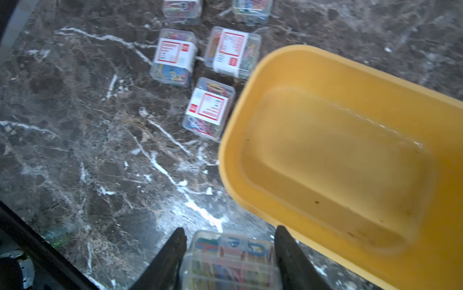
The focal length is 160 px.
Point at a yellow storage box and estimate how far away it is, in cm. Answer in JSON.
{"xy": [252, 83], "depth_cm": 16.4}
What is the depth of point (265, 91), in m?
0.217
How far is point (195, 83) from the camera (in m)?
0.243
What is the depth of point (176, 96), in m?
0.245
